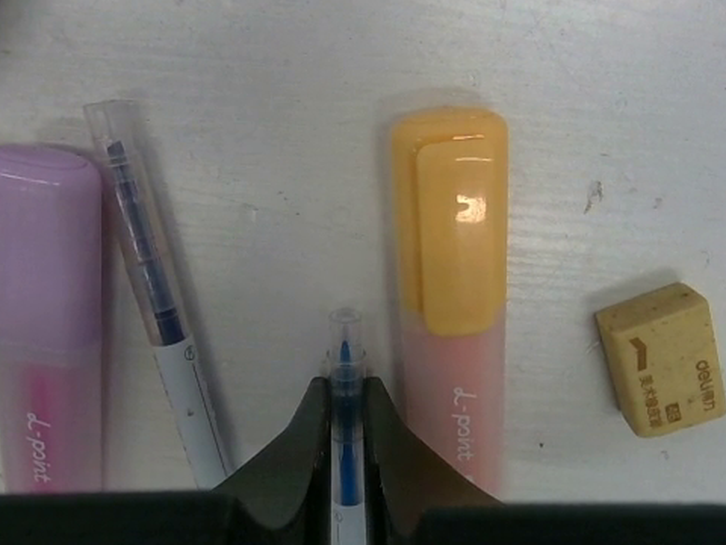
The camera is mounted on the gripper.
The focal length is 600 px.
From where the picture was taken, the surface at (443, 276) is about 0.12 metres away.
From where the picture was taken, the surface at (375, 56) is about 0.12 metres away.
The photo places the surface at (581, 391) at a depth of 0.15 metres.
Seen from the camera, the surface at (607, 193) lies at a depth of 0.13 metres.
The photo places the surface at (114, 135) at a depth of 0.12 metres.
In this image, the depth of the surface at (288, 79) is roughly 0.12 metres.
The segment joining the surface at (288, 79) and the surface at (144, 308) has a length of 0.06 metres.
